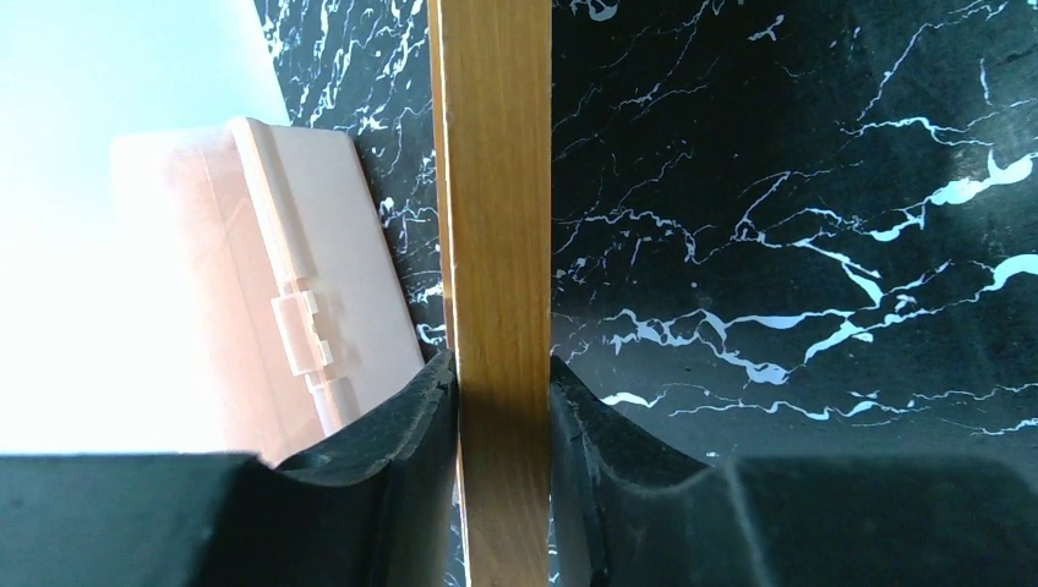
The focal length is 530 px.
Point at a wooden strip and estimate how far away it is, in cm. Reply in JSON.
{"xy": [491, 33], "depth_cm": 9.9}
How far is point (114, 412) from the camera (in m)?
0.541
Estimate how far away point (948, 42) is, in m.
0.187
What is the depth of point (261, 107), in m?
0.700
